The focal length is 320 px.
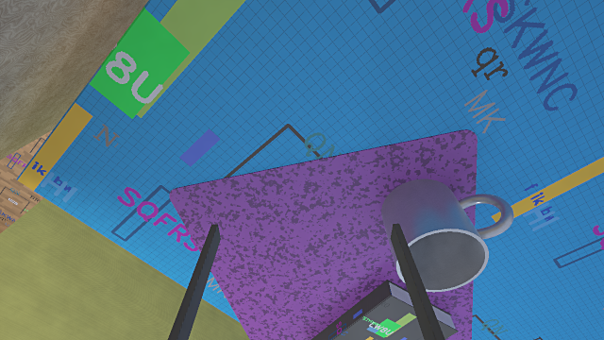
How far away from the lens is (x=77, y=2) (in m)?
0.243

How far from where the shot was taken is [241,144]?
327 millimetres

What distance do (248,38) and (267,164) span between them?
0.126 metres

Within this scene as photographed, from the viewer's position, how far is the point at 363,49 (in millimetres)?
275

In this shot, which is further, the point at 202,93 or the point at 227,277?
the point at 227,277

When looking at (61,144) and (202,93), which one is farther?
(61,144)

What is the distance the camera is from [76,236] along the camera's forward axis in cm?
72.8

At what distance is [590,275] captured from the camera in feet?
1.328

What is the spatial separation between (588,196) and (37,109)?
601 mm

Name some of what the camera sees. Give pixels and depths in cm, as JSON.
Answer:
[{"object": "book", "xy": [383, 318], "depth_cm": 42.3}, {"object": "mug", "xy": [445, 249], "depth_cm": 34.4}]

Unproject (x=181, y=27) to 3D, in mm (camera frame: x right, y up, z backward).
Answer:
(-103, 121, -271)

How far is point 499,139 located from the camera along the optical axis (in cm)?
31.3

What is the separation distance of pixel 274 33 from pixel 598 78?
288 millimetres

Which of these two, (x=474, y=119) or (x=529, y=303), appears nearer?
(x=474, y=119)

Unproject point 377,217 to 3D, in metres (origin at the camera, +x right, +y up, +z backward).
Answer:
(0.088, -0.055, -0.367)

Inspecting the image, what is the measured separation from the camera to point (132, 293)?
2.462 feet

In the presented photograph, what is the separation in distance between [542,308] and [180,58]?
0.552 meters

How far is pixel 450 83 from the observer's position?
11.31 inches
